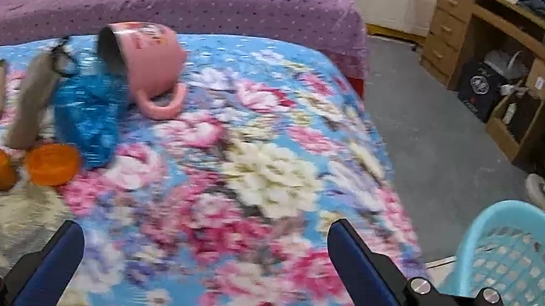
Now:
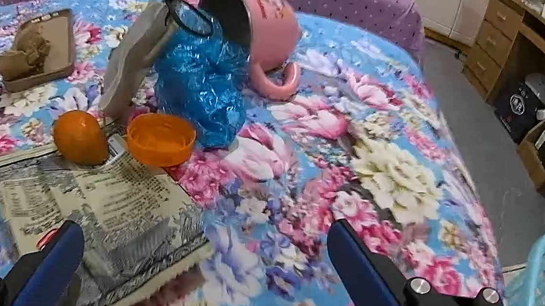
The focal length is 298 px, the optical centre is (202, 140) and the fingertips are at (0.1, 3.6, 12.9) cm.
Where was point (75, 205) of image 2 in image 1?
out of view
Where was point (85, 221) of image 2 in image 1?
out of view
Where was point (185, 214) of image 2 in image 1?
[61, 220]
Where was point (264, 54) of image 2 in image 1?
[144, 81]
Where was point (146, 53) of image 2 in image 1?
[40, 96]
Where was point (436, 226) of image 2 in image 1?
[313, 218]
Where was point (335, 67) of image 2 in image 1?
[228, 80]
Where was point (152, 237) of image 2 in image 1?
[35, 238]
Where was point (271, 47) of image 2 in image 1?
[150, 74]
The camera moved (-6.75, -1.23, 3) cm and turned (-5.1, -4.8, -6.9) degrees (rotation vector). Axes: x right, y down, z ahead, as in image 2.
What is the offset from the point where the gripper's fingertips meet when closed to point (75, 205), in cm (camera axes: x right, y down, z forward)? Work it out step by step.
In image 1: out of view, so can't triangulate
Depth ~ 14.2 cm
Right of the camera ~ -6.6 cm
Down from the camera ~ 3.4 cm
Offset = (right, down, depth) - fingertips = (-6.6, 3.4, 14.2) - (0.1, 3.6, 12.9) = (-6.7, -0.2, 1.3) cm
Between the fingers? no
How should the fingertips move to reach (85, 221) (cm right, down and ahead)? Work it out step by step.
In image 1: out of view, so can't triangulate
Depth ~ 13.5 cm
Right of the camera ~ -5.8 cm
Down from the camera ~ 4.0 cm
Offset = (right, down, depth) - fingertips = (-5.8, 4.0, 13.5) - (0.1, 3.6, 12.9) = (-5.9, 0.4, 0.6) cm
Between the fingers? no
